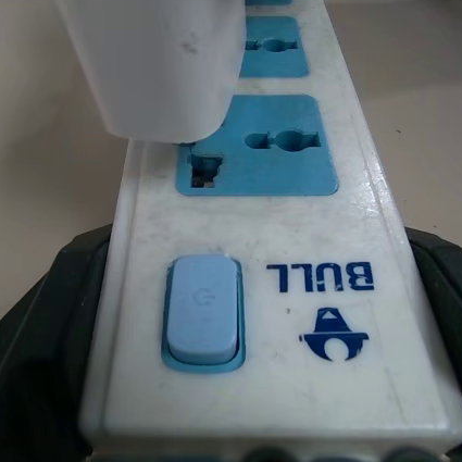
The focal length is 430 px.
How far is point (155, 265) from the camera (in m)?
0.072
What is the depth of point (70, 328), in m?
0.062
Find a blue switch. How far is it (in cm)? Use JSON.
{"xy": [203, 310], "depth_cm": 6.4}
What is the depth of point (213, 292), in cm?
6.6
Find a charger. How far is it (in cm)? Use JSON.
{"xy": [152, 33], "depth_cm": 5.8}
